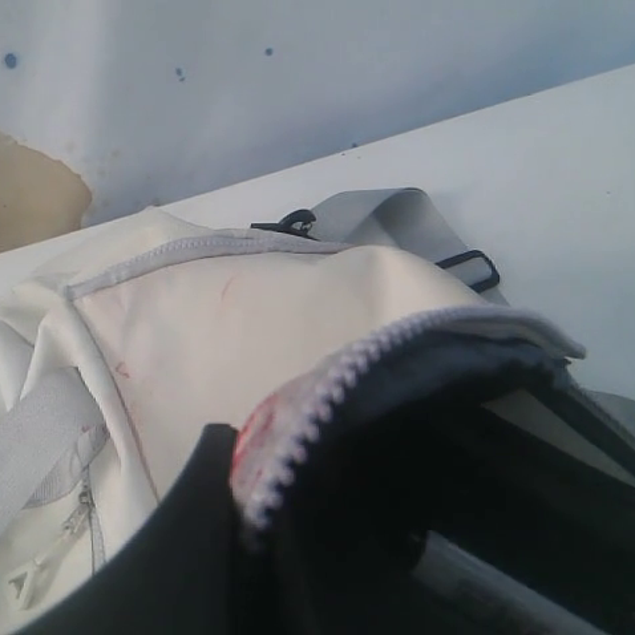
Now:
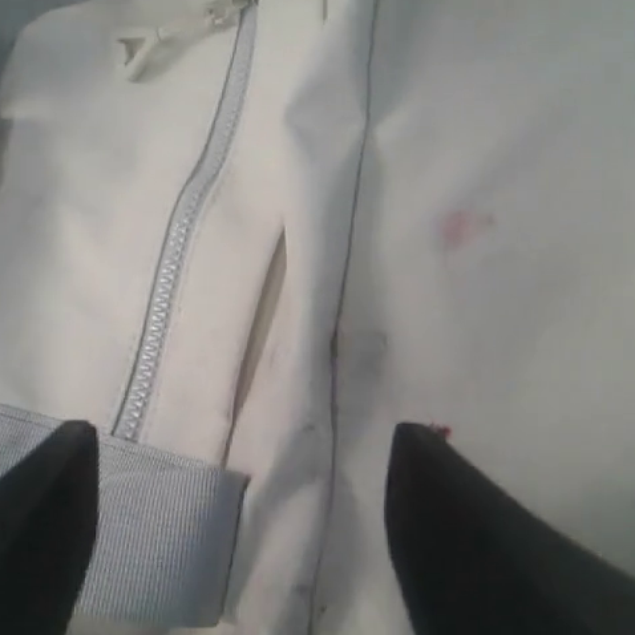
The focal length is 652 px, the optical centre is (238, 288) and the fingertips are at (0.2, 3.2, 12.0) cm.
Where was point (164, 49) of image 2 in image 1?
[44, 572]
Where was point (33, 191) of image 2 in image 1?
out of view
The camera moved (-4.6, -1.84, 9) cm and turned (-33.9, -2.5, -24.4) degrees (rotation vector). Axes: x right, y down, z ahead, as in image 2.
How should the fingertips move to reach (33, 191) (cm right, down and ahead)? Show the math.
In image 1: out of view, so can't triangulate
Depth ≈ 23.9 cm
Right of the camera = (x - centre x) * depth / focal length = (33 - 238) * 23.9 / 652 = -7.5 cm
Down from the camera = (y - centre y) * depth / focal length = (191 - 288) * 23.9 / 652 = -3.6 cm
From the fingertips = (right, down, depth) - fingertips = (-7.5, -3.6, 23.9) - (0.2, 3.2, 12.0) = (-7.7, -6.8, 11.9) cm
Between the fingers? no
